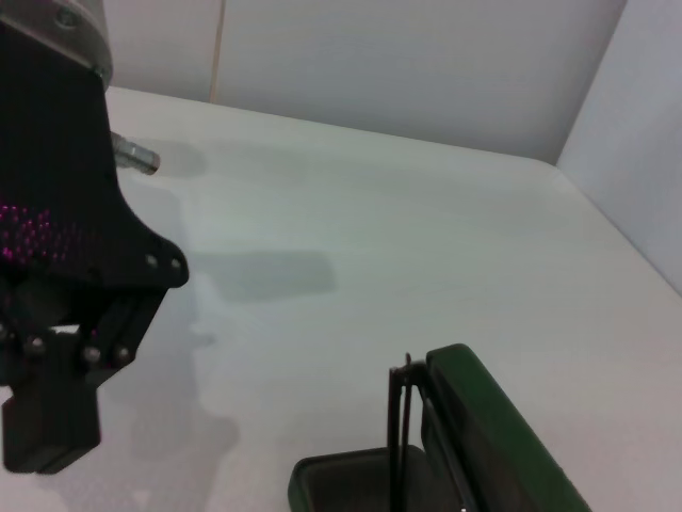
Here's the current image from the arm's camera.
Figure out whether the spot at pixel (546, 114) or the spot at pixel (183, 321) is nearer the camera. The spot at pixel (183, 321).
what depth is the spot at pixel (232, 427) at 382 millimeters.
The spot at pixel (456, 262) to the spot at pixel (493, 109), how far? 352 millimeters.
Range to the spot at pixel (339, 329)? 480 millimeters.
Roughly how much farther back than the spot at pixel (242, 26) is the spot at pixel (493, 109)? 133 millimeters.
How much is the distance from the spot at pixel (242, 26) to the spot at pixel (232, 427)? 517 millimeters.
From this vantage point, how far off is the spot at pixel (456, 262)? 607 millimeters.
